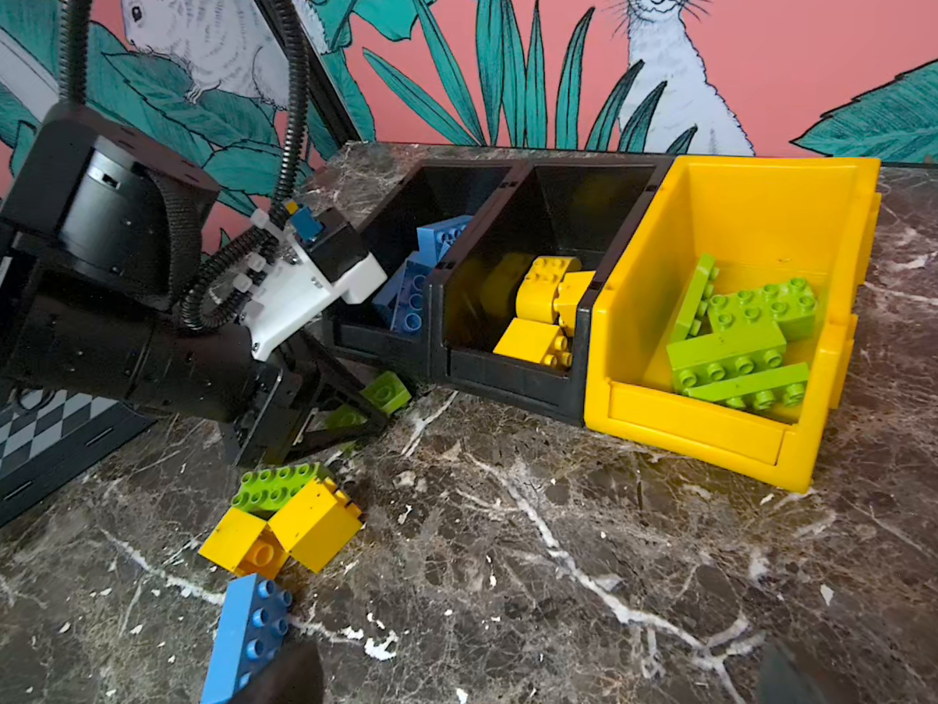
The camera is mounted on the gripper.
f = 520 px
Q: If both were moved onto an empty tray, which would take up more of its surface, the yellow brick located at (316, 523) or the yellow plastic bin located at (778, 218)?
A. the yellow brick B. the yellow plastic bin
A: B
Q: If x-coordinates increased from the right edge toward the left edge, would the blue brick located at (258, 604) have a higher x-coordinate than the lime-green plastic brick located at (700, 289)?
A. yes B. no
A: A
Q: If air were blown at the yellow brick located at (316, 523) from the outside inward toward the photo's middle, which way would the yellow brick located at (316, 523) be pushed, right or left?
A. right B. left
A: A
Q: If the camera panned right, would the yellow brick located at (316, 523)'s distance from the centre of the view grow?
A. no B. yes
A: B
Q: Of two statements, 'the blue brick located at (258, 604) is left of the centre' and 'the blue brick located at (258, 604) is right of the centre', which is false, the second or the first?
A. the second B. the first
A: A
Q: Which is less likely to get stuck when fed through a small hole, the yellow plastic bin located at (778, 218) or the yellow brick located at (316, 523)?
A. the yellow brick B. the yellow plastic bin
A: A
